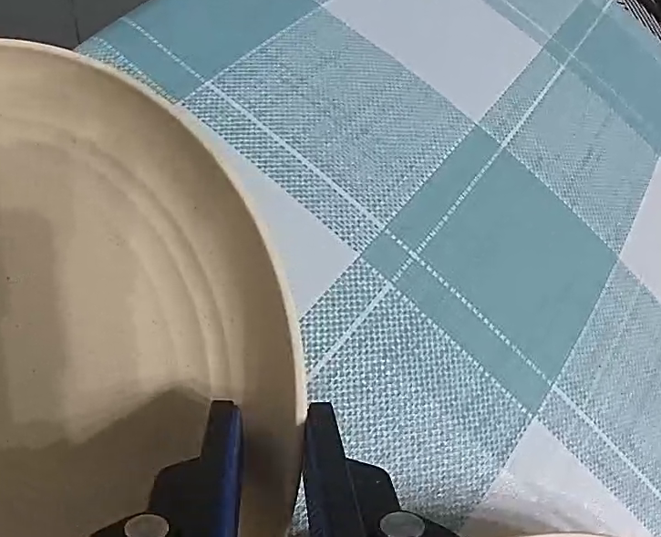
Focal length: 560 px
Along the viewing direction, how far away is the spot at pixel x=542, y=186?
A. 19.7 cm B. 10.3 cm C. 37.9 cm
A
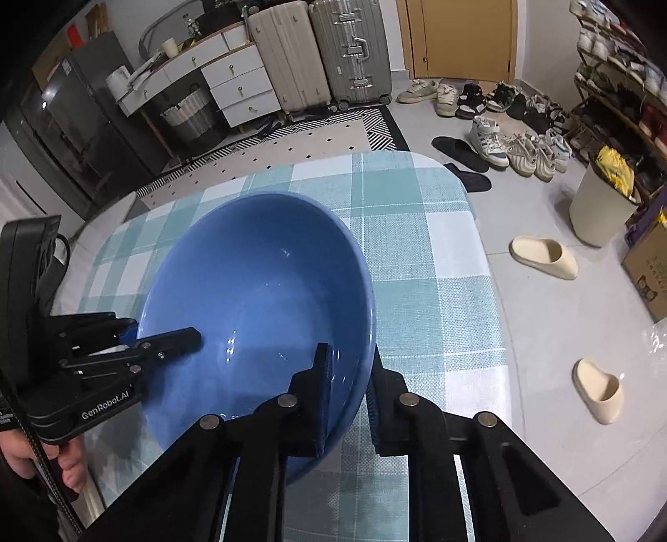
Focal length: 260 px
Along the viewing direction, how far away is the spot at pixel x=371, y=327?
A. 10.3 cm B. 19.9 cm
A
